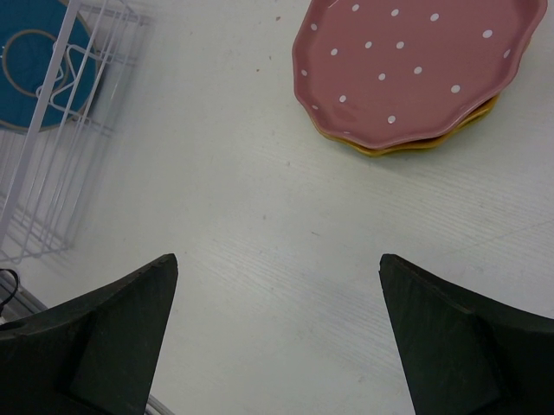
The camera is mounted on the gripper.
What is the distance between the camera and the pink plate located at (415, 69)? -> Approximately 27.0 centimetres.
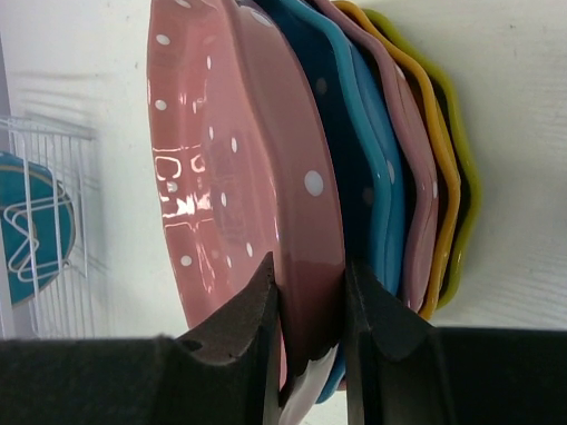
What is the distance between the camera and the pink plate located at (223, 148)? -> Approximately 20.7 centimetres.
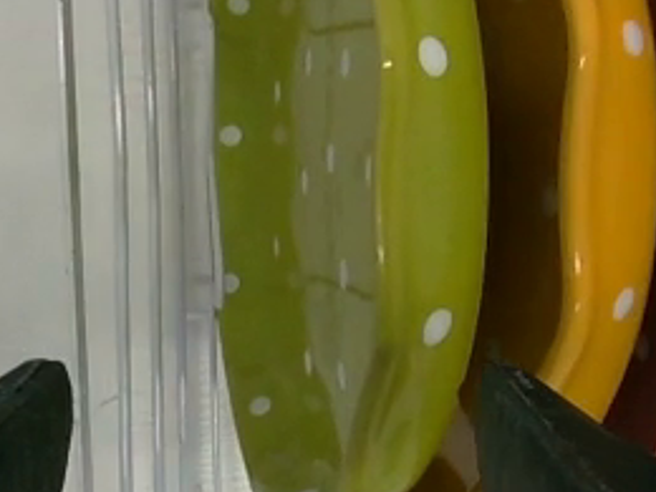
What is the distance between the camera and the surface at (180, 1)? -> Approximately 34.6 centimetres.
